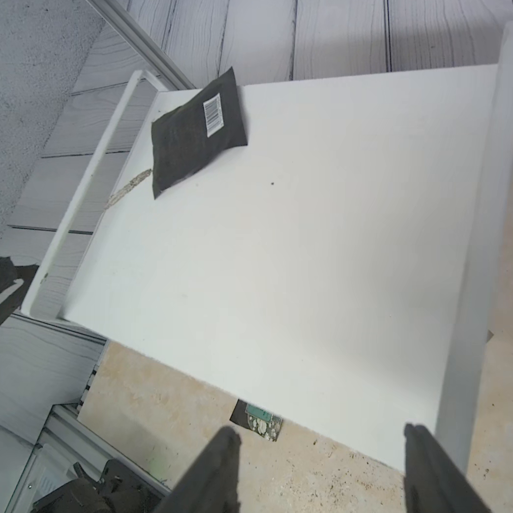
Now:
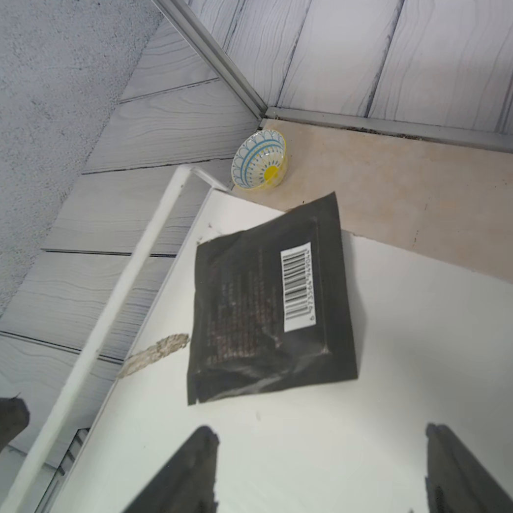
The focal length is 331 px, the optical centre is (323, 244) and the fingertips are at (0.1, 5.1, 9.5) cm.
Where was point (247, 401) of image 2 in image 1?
[189, 180]
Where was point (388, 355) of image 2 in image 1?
[265, 125]
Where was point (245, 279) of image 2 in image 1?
[183, 124]
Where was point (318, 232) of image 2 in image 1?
[224, 88]
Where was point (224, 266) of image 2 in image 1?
[170, 122]
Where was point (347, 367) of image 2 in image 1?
[241, 140]
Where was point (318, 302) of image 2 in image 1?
[225, 117]
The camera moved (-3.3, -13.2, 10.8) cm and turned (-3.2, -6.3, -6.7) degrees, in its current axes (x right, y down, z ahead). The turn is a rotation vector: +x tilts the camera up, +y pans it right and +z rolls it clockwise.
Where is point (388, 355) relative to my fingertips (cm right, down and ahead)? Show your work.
Match in image 1: (265, 125)
Lens distortion: small, but non-square pixels can throw off triangulation
Depth ~ 12.5 cm
Right of the camera ~ 2.5 cm
Down from the camera ~ 3.9 cm
From the fingertips = (right, down, depth) - fingertips = (2.5, 3.9, 12.5) - (0.1, 5.1, 9.5) = (2.4, -1.2, 3.0) cm
If I closed now, would that point be between the fingertips? no
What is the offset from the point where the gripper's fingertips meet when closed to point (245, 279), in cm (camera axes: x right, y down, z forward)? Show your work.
Match in image 1: (183, 124)
Lens distortion: small, but non-square pixels can throw off triangulation
Depth ~ 16.2 cm
Right of the camera = (x - centre x) * depth / focal length = (245 - 323) * 16.2 / 331 = -3.8 cm
Down from the camera = (y - centre y) * depth / focal length = (279 - 244) * 16.2 / 331 = 1.7 cm
From the fingertips = (right, down, depth) - fingertips = (-3.8, 1.7, 16.2) - (0.1, 5.1, 9.5) = (-3.9, -3.4, 6.7) cm
If I closed now, would that point be between the fingertips? no
